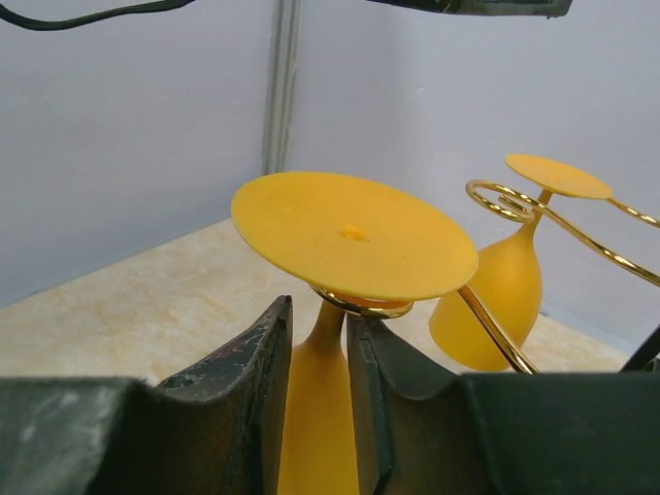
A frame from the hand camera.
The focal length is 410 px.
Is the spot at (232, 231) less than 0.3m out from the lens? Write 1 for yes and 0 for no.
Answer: 0
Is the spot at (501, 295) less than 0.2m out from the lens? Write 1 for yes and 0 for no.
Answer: 0
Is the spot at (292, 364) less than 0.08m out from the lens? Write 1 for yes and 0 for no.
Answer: 0
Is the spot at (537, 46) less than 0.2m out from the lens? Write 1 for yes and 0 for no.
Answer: 0
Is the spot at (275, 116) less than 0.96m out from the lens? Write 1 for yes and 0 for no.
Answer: 1
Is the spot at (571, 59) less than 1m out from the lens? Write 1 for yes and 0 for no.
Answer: 1
